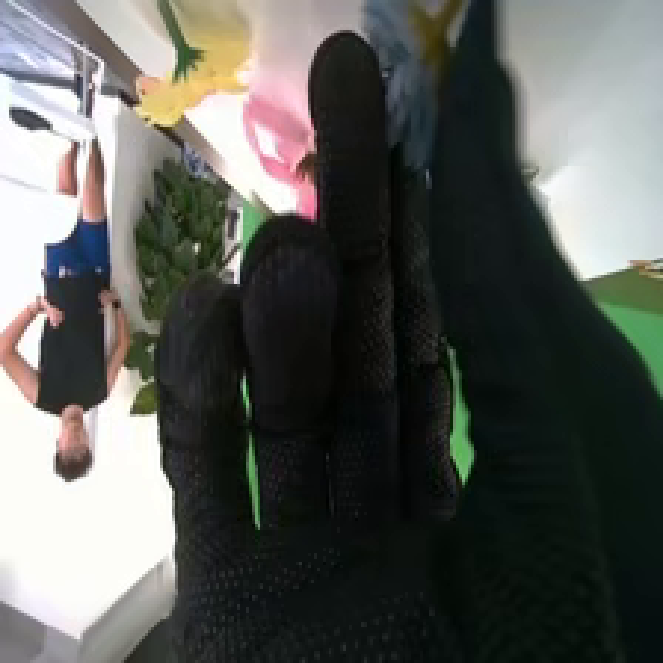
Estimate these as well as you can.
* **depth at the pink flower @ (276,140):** 0.18 m
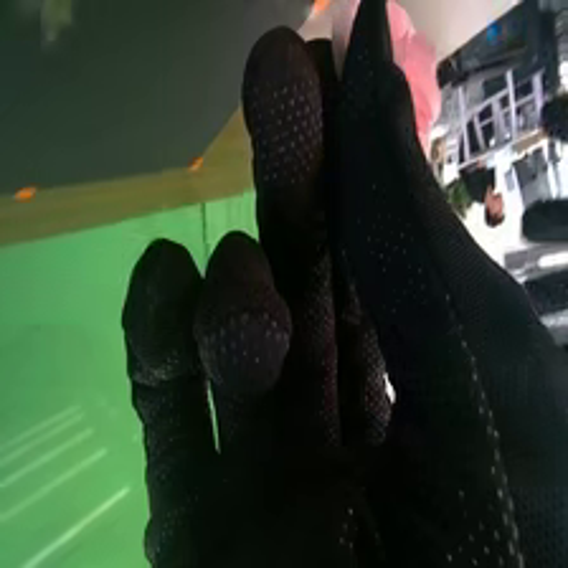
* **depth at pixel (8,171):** 0.22 m
